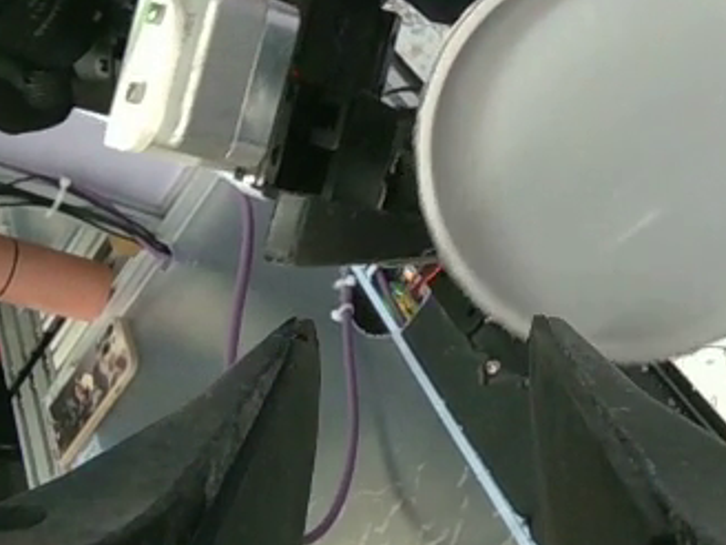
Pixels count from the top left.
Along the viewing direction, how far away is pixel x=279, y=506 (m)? 0.111 m.
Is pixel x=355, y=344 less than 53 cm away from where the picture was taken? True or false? False.
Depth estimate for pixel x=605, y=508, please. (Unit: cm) 8.7 cm.
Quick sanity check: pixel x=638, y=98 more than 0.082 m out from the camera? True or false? True.
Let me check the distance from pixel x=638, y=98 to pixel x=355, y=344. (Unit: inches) 22.8 in.
